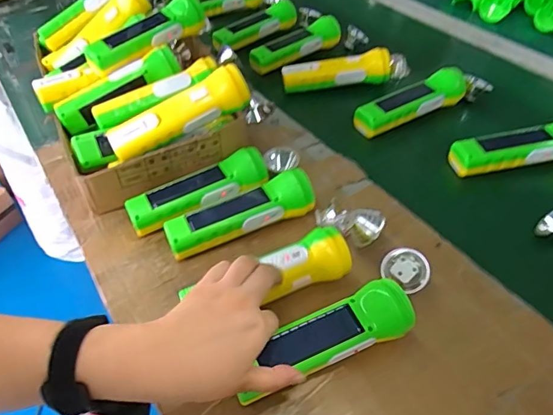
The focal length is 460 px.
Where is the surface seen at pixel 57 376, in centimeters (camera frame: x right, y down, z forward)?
(-15.2, 11.7, 30.4)

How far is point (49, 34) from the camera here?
662mm

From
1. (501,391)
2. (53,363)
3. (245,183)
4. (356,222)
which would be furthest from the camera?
(245,183)

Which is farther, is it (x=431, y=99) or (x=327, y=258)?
(x=431, y=99)

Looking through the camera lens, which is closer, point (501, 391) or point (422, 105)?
point (501, 391)

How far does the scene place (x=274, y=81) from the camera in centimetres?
75.5

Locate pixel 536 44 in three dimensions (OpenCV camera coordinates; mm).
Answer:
(459, -289, 845)

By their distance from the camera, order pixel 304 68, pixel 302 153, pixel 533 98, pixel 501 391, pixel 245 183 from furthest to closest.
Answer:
pixel 533 98 → pixel 304 68 → pixel 302 153 → pixel 245 183 → pixel 501 391

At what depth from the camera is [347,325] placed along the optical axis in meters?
0.397

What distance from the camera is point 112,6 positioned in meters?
0.634

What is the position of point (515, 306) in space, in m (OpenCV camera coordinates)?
(0.225, 0.094, 0.447)

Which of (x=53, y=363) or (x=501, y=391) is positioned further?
(x=501, y=391)

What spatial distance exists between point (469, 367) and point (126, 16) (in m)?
0.605

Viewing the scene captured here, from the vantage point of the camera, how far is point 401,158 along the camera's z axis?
2.487ft

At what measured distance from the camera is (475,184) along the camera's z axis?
1.948ft

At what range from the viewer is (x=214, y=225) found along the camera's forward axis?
0.471 m

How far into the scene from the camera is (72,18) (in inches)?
25.97

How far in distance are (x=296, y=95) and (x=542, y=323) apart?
461 mm

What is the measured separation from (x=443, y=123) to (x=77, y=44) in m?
0.561

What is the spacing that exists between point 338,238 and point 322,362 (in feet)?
0.385

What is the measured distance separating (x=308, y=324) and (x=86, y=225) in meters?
0.290

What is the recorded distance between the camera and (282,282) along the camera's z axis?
419 mm

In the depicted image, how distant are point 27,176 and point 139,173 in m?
0.857
